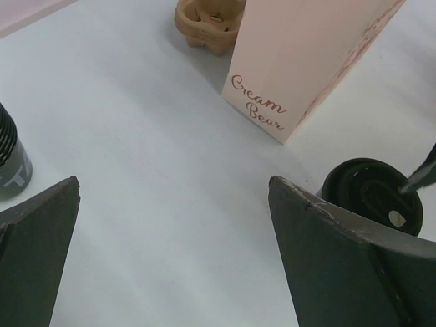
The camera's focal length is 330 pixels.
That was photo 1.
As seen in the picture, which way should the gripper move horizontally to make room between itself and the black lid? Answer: left
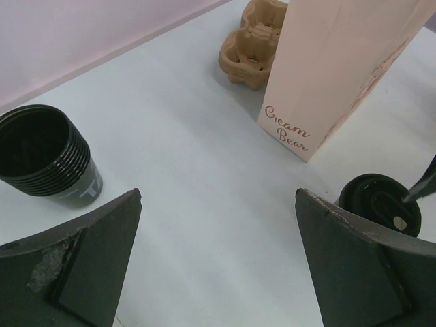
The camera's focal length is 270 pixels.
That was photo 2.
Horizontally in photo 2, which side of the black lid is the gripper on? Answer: left
